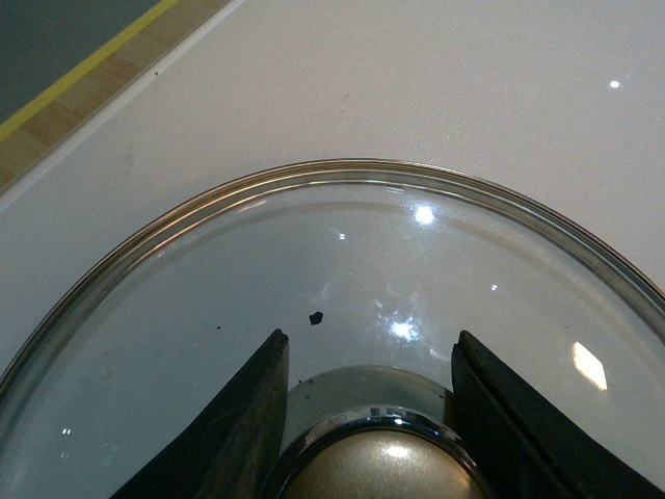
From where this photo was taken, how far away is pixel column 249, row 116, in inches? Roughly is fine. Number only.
8

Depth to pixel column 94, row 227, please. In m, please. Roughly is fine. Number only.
0.17

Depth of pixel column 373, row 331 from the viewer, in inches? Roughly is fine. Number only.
6

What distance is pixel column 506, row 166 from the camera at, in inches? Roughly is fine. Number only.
7

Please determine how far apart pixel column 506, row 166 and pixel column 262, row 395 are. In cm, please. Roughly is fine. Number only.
16

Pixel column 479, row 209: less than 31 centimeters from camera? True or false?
true

